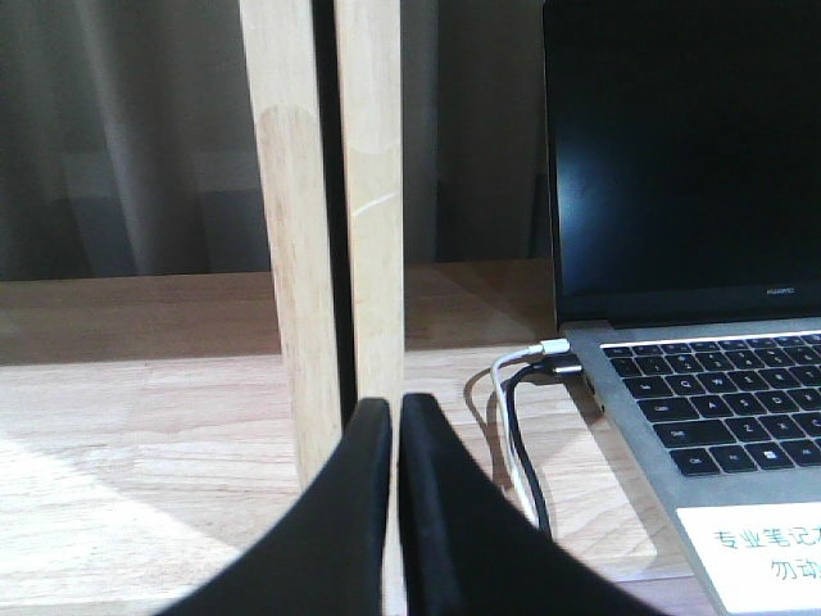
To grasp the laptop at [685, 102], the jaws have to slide right.
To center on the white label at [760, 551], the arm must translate right.
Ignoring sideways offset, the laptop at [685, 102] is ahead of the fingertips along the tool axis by 32.4 cm.
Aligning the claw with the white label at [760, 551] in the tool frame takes 15.5 cm to the right and 13.2 cm down.
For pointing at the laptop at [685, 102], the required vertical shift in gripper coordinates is up.
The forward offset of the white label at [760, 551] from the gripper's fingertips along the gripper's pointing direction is 10.4 cm.
